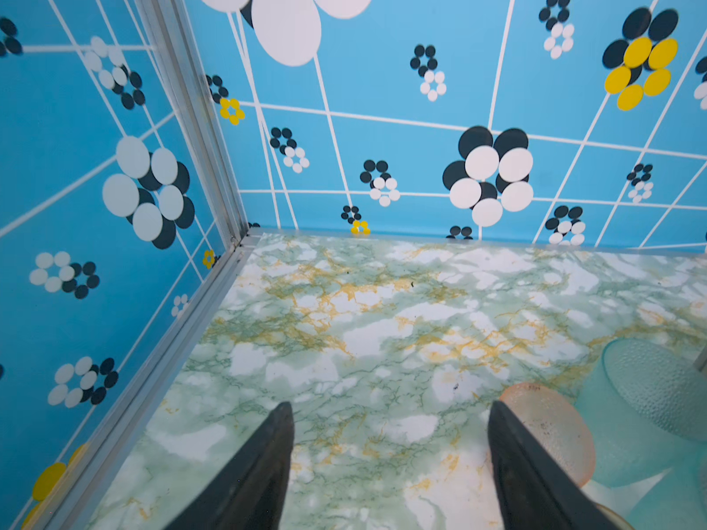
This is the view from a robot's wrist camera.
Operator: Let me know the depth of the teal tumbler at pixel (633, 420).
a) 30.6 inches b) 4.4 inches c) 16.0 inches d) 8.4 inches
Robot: d)
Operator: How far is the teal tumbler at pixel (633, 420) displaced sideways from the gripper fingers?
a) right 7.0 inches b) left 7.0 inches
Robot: a)
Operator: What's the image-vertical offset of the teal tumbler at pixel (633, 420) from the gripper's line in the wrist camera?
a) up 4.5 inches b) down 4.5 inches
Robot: b)
